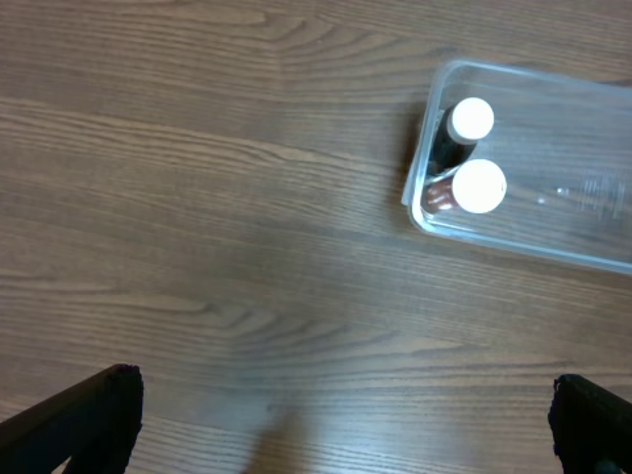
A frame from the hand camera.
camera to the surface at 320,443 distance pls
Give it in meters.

0.419 meters.

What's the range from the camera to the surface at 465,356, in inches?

16.2 inches.

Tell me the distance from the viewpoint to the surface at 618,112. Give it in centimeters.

39.8 centimeters.

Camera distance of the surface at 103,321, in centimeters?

42.7 centimeters.

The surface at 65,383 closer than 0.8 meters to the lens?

Yes.

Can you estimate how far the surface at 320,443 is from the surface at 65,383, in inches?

10.1 inches.

